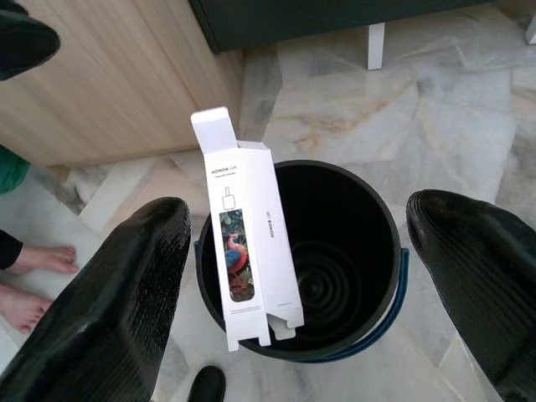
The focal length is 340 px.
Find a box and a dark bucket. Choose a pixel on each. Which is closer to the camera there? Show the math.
Box: at (254, 255), depth ≈ 48.6 cm
Dark bucket: at (350, 263), depth ≈ 72.3 cm
Compare the depths: 48.6 < 72.3
Answer: box
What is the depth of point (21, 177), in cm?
109.8
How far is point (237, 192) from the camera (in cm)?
51.8
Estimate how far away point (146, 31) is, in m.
0.56
